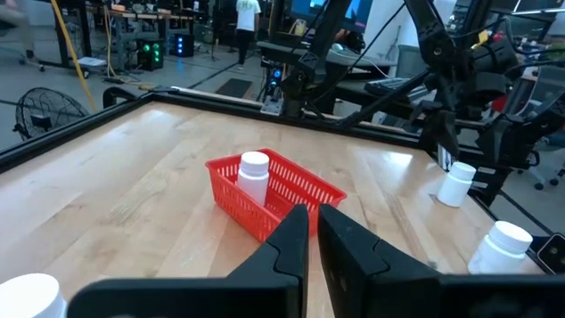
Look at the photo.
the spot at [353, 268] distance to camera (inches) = 3
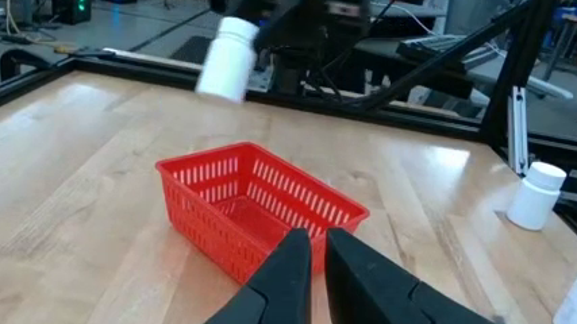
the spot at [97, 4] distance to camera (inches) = 172
